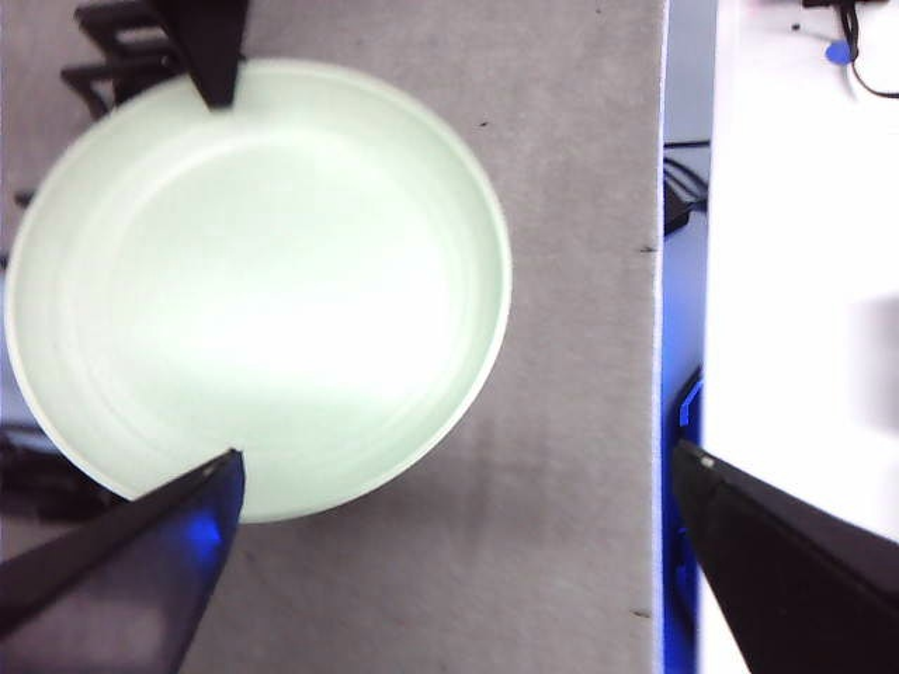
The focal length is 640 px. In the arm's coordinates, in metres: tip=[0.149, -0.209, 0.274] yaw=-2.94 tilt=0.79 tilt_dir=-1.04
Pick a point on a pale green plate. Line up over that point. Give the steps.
Pale green plate: pixel (270, 277)
Spot straight below the gripper: (605, 546)
Error right in the picture ≈ -0.115 m
Error up in the picture ≈ 0.103 m
Picture right, in the arm's axes = (cos(yaw), sin(yaw)) = (cos(-2.94), sin(-2.94)) = (-0.980, -0.200)
Picture up, in the arm's axes = (-sin(yaw), cos(yaw)) = (0.200, -0.980)
Move = error right · picture right + error up · picture up = -0.115 · (-0.980, -0.200) + 0.103 · (0.200, -0.980) = (0.133, -0.078) m
Target = tip + move = (0.149, -0.209) + (0.133, -0.078) = (0.282, -0.287) m
Length of the move = √(0.133² + (-0.078)²) = 0.154 m
Lined up already (within 0.02 m)? 0.154 ≥ 0.02, so no
